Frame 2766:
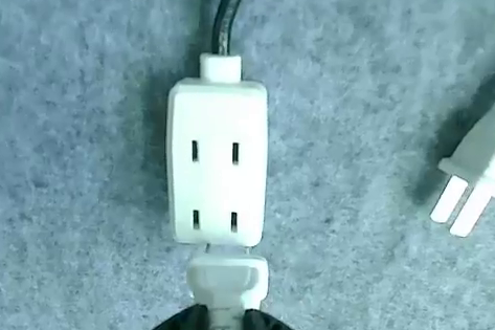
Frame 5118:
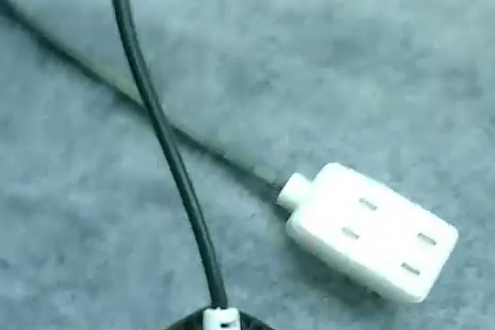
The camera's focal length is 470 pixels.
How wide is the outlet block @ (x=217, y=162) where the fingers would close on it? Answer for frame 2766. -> 3.0 cm
